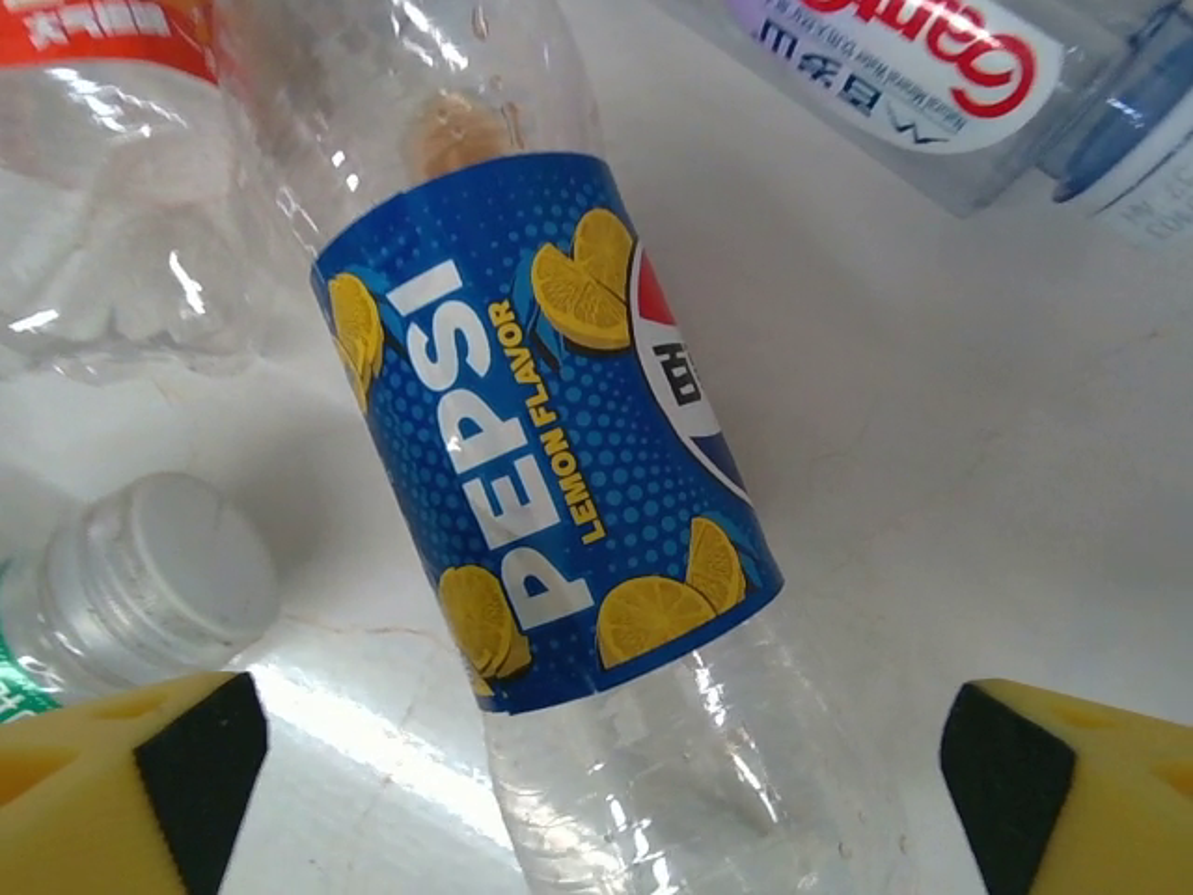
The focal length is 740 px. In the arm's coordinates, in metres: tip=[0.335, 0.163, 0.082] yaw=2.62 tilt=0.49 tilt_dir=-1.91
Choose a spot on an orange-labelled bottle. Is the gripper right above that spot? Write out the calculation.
Orange-labelled bottle: at (112, 38)
Going straight down, the gripper lands at: (608, 689)
Gap right in the picture ≈ -0.082 m
Gap up in the picture ≈ 0.101 m
Picture right, in the arm's axes = (cos(yaw), sin(yaw)) = (cos(2.62), sin(2.62)) = (-0.867, 0.498)
Picture up, in the arm's axes = (-sin(yaw), cos(yaw)) = (-0.498, -0.867)
Move = gap right · picture right + gap up · picture up = -0.082 · (-0.867, 0.498) + 0.101 · (-0.498, -0.867) = (0.021, -0.128) m
New position = tip + move = (0.335, 0.163) + (0.021, -0.128) = (0.356, 0.035) m
Length of the move = √(0.021² + (-0.128)²) = 0.130 m
Lined up (within 0.02 m)? 0.130 ≥ 0.02, so no
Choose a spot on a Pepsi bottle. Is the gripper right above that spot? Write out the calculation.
Pepsi bottle: at (560, 504)
Going straight down, the gripper lands at: (608, 689)
Gap right in the picture ≈ -0.006 m
Gap up in the picture ≈ 0.025 m
Picture right, in the arm's axes = (cos(yaw), sin(yaw)) = (cos(2.62), sin(2.62)) = (-0.867, 0.498)
Picture up, in the arm's axes = (-sin(yaw), cos(yaw)) = (-0.498, -0.867)
Move = gap right · picture right + gap up · picture up = -0.006 · (-0.867, 0.498) + 0.025 · (-0.498, -0.867) = (-0.007, -0.025) m
New position = tip + move = (0.335, 0.163) + (-0.007, -0.025) = (0.328, 0.138) m
Length of the move = √((-0.007)² + (-0.025)²) = 0.026 m
Lined up (within 0.02 m)? 0.026 ≥ 0.02, so no
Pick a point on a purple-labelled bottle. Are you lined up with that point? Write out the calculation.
Purple-labelled bottle: at (895, 64)
Going straight down, the gripper lands at: (608, 689)
Gap right in the picture ≈ 0.044 m
Gap up in the picture ≈ 0.094 m
Picture right, in the arm's axes = (cos(yaw), sin(yaw)) = (cos(2.62), sin(2.62)) = (-0.867, 0.498)
Picture up, in the arm's axes = (-sin(yaw), cos(yaw)) = (-0.498, -0.867)
Move = gap right · picture right + gap up · picture up = 0.044 · (-0.867, 0.498) + 0.094 · (-0.498, -0.867) = (-0.085, -0.060) m
New position = tip + move = (0.335, 0.163) + (-0.085, -0.060) = (0.250, 0.103) m
Length of the move = √((-0.085)² + (-0.060)²) = 0.104 m
Lined up (within 0.02 m)? 0.104 ≥ 0.02, so no
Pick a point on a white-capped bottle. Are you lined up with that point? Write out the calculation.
White-capped bottle: at (150, 569)
Going straight down, the gripper lands at: (608, 689)
Gap right in the picture ≈ -0.085 m
Gap up in the picture ≈ 0.011 m
Picture right, in the arm's axes = (cos(yaw), sin(yaw)) = (cos(2.62), sin(2.62)) = (-0.867, 0.498)
Picture up, in the arm's axes = (-sin(yaw), cos(yaw)) = (-0.498, -0.867)
Move = gap right · picture right + gap up · picture up = -0.085 · (-0.867, 0.498) + 0.011 · (-0.498, -0.867) = (0.068, -0.052) m
New position = tip + move = (0.335, 0.163) + (0.068, -0.052) = (0.403, 0.111) m
Length of the move = √(0.068² + (-0.052)²) = 0.086 m
Lined up (within 0.02 m)? 0.086 ≥ 0.02, so no
